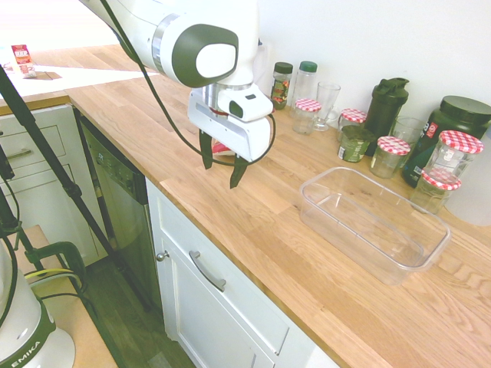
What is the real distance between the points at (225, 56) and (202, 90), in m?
0.17
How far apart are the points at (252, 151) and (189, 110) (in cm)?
18.3
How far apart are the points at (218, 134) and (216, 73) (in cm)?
16.6
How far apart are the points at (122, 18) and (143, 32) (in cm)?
3.4
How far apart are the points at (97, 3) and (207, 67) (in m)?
0.16
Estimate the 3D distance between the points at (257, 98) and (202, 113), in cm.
13.1
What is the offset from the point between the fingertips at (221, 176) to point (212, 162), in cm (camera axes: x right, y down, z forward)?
-2.2, -3.3, 1.6
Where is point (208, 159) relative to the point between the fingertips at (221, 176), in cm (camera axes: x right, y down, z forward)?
-2.9, -3.7, 0.3
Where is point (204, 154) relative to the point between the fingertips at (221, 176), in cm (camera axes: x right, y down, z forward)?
-3.7, -4.9, -0.5
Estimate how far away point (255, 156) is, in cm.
52.7
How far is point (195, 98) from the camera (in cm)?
58.6
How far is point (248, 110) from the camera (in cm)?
48.1
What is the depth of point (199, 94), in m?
0.57
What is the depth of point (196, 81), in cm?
41.5
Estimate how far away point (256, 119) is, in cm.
49.7
